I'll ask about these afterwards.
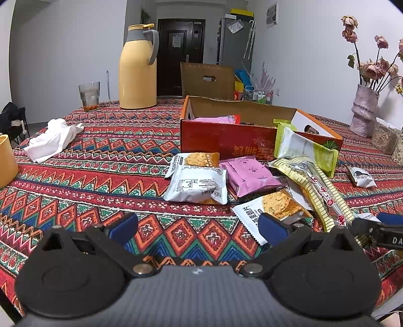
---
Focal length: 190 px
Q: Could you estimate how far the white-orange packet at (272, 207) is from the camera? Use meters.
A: 0.203 m
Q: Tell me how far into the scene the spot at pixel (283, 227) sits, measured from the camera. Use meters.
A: 0.103 m
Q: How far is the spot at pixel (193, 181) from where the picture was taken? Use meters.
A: 0.222 m
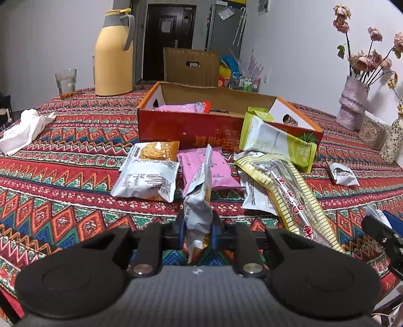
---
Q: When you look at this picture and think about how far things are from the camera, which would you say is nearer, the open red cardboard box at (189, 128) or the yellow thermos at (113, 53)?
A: the open red cardboard box
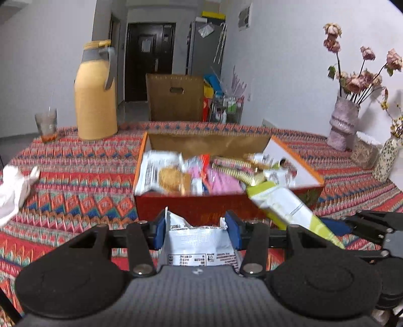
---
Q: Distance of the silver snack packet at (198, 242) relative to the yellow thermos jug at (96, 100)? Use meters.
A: 0.517 m
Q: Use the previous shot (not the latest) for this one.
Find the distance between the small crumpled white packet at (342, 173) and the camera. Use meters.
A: 0.269 m
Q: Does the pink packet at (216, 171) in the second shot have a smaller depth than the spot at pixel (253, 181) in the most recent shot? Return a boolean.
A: true
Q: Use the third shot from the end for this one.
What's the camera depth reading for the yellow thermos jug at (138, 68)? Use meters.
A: 0.533 m
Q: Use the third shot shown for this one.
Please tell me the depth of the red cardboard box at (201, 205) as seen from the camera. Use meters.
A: 0.250 m
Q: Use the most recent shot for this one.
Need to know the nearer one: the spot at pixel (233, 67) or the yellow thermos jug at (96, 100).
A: the yellow thermos jug at (96, 100)
